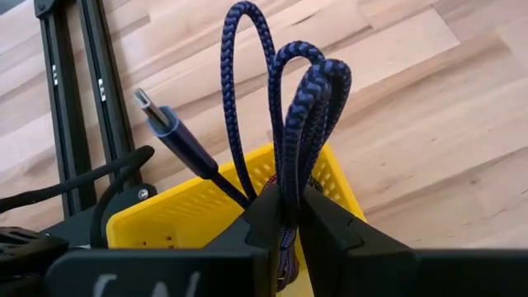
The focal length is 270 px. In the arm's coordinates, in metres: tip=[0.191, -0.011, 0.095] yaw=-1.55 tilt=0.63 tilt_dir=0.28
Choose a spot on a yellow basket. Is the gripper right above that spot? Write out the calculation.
Yellow basket: at (176, 221)
Where the gripper would land: (290, 197)
Offset right in the picture ≈ -0.101 m
Offset up in the picture ≈ -0.010 m
Picture right, in the arm's axes = (cos(yaw), sin(yaw)) = (cos(-1.55), sin(-1.55)) = (0.021, -1.000)
Picture up, in the arm's axes = (-sin(yaw), cos(yaw)) = (1.000, 0.021)
Move = offset right × picture right + offset up × picture up = -0.101 × (0.021, -1.000) + (-0.010) × (1.000, 0.021) = (-0.012, 0.101) m
New position = tip + move = (0.191, -0.011) + (-0.012, 0.101) = (0.179, 0.090) m
Distance to move = √((-0.012)² + 0.101²) = 0.102 m
Lined up (within 0.02 m)? 0.102 ≥ 0.02, so no
